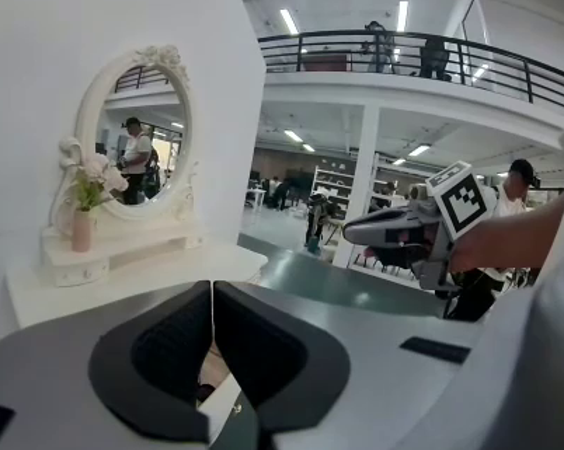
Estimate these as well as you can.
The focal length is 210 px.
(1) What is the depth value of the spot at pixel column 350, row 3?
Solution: ~310.7 cm
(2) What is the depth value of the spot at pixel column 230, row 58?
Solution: ~94.5 cm
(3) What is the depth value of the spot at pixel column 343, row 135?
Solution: ~486.6 cm
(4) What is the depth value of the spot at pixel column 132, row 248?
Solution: ~58.3 cm
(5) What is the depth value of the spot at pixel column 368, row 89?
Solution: ~283.7 cm
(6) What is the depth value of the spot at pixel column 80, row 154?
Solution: ~39.3 cm
